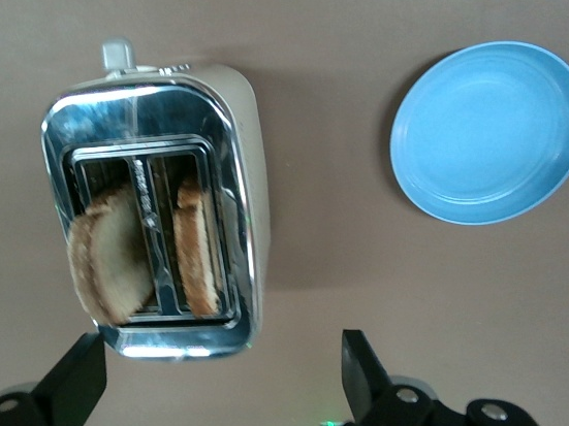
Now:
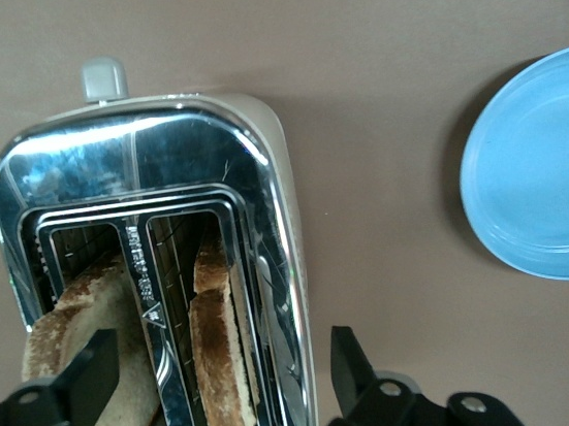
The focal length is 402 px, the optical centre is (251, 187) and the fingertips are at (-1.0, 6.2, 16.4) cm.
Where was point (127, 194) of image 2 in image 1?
[135, 139]
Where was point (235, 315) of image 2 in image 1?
[206, 225]
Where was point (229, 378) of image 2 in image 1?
[197, 257]
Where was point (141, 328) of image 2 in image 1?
[142, 231]
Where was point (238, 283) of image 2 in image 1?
[208, 204]
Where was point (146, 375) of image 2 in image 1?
[143, 267]
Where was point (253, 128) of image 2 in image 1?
[222, 99]
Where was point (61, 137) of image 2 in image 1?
[91, 98]
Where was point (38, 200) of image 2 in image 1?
[75, 141]
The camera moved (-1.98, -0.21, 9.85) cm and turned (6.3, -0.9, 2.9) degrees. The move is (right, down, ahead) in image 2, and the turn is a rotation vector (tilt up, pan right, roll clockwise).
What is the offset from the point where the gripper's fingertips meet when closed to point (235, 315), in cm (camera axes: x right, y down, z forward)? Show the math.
Match in image 1: (206, 225)
Lens distortion: small
Without the rotation = (206, 225) rotated by (-6.3, 0.9, -2.9) degrees = (215, 272)
Disparity in y = 272 − 315 = -43 px
Pixels from centre = 272 − 187 = 85 px
Depth = (focal length × move down − pixels from centre × move ahead) ÷ disparity = (402 × (-0.21) − 85 × 9.85) ÷ (-43) = (-84.42 − 837.25) ÷ (-43) = -921.67 ÷ (-43) = 21.4 cm
Right of the camera = (x − centre x) × depth ÷ focal length = (235 − 251) × 21.4 ÷ 402 = -0.9 cm
Down from the camera = (y − centre y) × depth ÷ focal length = (315 − 187) × 21.4 ÷ 402 = 6.8 cm
Offset = (right, down, depth) − fingertips = (-0.9, 6.8, 21.4) − (-1.0, 6.2, 16.4) = (0.1, 0.6, 5.0) cm
If I closed now, would that point be between the fingertips? no
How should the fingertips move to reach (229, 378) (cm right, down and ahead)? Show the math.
Match in image 1: (197, 257)
Lens distortion: small
Without the rotation = (197, 257) rotated by (-6.3, 0.9, -2.9) degrees = (207, 306)
Disparity in y = 306 − 378 = -72 px
Pixels from centre = 306 − 187 = 119 px
Depth = (focal length × move down − pixels from centre × move ahead) ÷ disparity = (402 × (-0.21) − 119 × 9.85) ÷ (-72) = (-84.42 − 1172.15) ÷ (-72) = -1256.57 ÷ (-72) = 17.5 cm
Right of the camera = (x − centre x) × depth ÷ focal length = (229 − 251) × 17.5 ÷ 402 = -1.0 cm
Down from the camera = (y − centre y) × depth ÷ focal length = (378 − 187) × 17.5 ÷ 402 = 8.3 cm
Offset = (right, down, depth) − fingertips = (-1.0, 8.3, 17.5) − (-1.0, 6.2, 16.4) = (0.0, 2.1, 1.1) cm
If I closed now, would that point be between the fingertips? no
